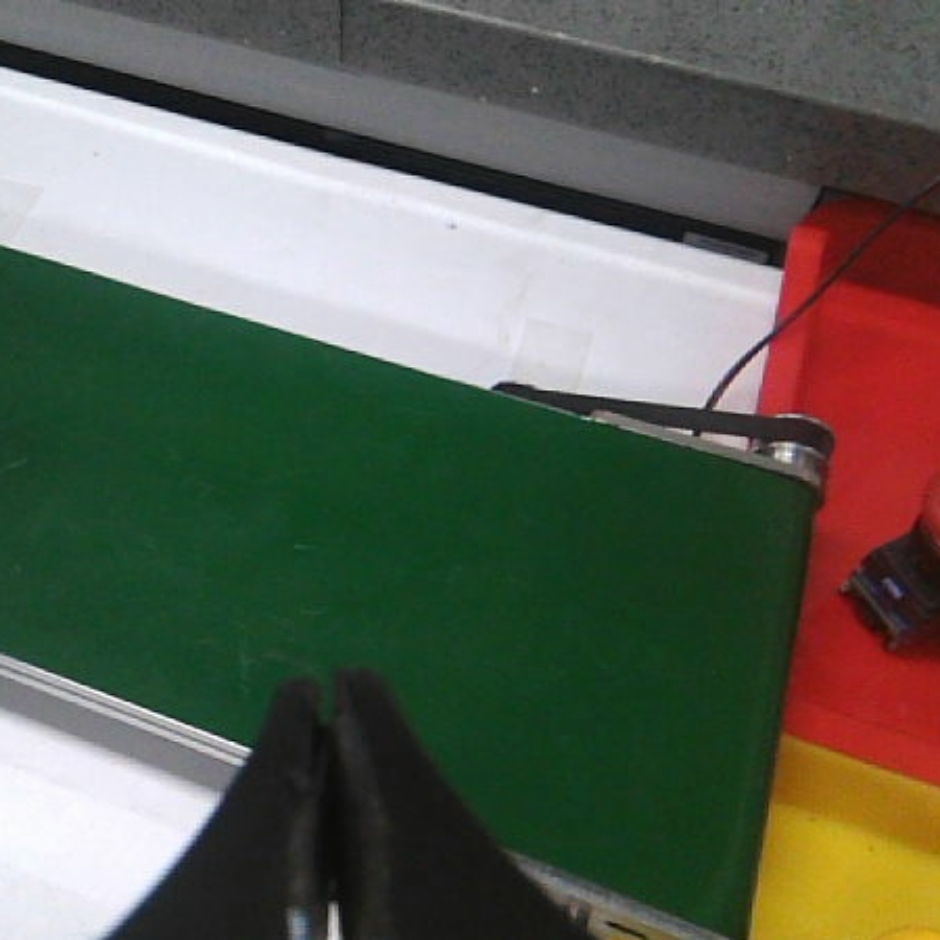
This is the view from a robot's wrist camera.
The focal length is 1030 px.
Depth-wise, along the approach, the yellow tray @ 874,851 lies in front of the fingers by 18.1 cm.
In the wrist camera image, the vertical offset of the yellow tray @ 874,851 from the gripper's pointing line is 16.4 cm down.
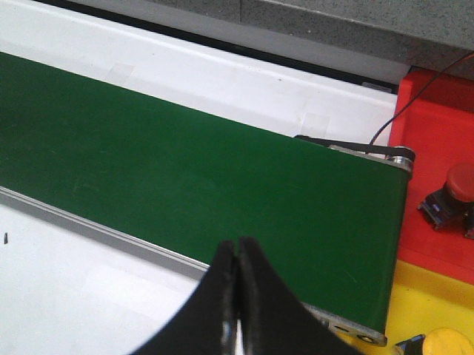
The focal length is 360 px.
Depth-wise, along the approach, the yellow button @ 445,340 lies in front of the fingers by 10.3 cm.
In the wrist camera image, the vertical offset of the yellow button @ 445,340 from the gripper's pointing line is 13.3 cm down.
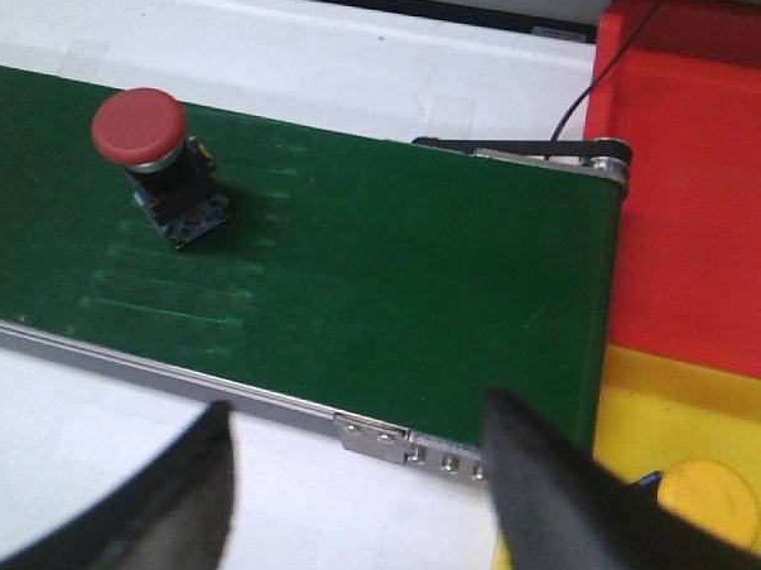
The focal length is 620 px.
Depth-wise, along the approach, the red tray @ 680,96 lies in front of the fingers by 34.1 cm.
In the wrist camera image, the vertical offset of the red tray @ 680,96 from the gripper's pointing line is 3.5 cm up.
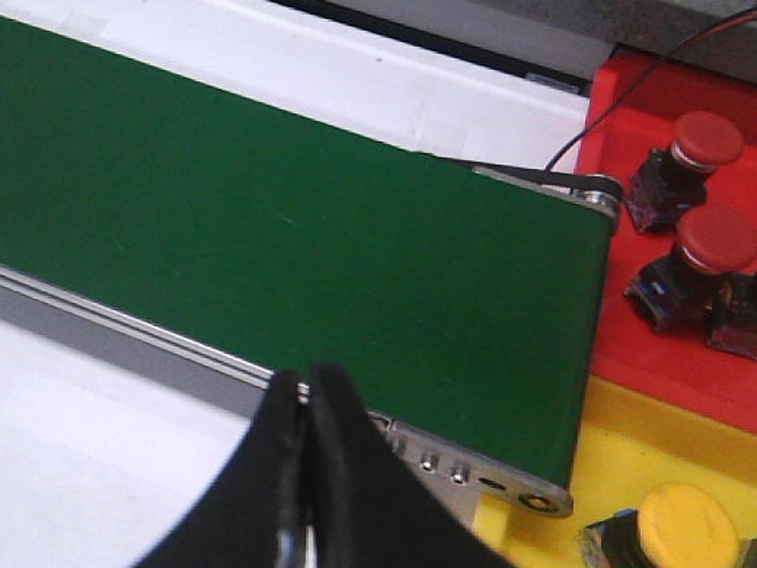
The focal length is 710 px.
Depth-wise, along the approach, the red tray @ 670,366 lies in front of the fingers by 25.2 cm.
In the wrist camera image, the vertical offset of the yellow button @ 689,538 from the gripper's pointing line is 13.8 cm down.
